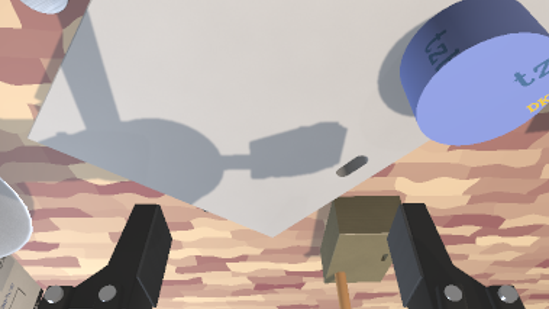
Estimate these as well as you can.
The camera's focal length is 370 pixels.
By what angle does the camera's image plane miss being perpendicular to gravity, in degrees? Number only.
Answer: 47
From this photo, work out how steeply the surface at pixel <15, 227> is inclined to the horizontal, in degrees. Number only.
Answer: 26
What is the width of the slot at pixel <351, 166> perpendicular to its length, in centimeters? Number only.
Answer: 0.8
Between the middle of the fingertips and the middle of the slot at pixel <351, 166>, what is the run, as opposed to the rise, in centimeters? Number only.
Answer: 5.7
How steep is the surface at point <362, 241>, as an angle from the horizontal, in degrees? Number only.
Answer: 1
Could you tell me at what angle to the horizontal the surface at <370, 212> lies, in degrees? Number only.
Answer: 90
